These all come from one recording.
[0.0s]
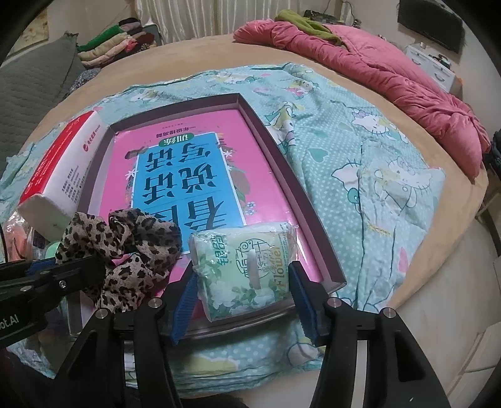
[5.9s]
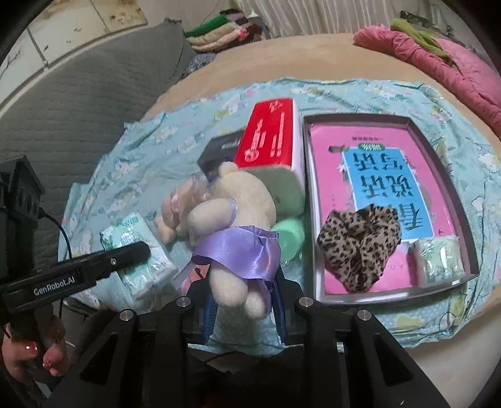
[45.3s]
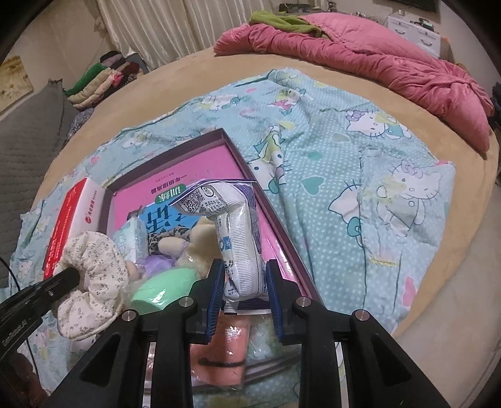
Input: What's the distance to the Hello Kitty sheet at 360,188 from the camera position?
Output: 7.9 inches.
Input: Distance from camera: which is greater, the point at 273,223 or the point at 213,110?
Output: The point at 213,110.
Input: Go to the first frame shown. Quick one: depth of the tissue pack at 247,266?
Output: 4.3 inches.
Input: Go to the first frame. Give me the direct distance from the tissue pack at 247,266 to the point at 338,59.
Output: 28.6 inches.
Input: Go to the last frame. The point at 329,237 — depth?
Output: 7.1 inches.
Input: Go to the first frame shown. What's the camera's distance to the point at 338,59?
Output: 17.5 inches.
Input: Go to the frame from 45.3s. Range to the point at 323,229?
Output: 7.3 inches.
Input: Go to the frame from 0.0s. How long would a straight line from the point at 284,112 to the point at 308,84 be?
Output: 7.2 inches.
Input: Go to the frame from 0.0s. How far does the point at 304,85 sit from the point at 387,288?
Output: 16.4 inches.
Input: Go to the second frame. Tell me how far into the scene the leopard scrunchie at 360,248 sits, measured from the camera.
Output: 6.5 inches.
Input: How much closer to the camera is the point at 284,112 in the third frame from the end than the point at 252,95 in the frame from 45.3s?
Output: 5.7 inches.
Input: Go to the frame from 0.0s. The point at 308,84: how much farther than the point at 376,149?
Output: 4.1 inches.
